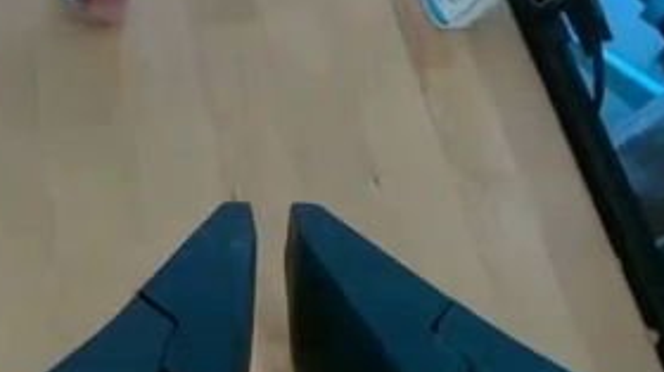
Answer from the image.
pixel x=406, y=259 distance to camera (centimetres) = 45
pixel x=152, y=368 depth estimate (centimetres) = 6
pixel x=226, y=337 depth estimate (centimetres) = 7
